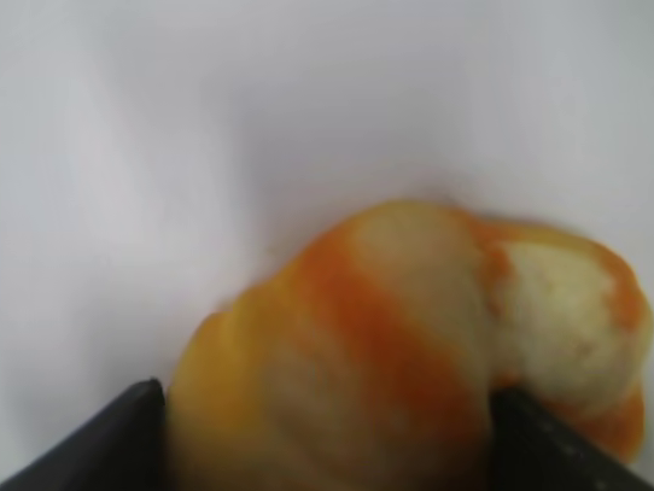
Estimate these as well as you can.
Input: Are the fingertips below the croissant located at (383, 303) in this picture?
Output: Yes.
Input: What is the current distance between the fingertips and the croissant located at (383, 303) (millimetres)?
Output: 34 mm.
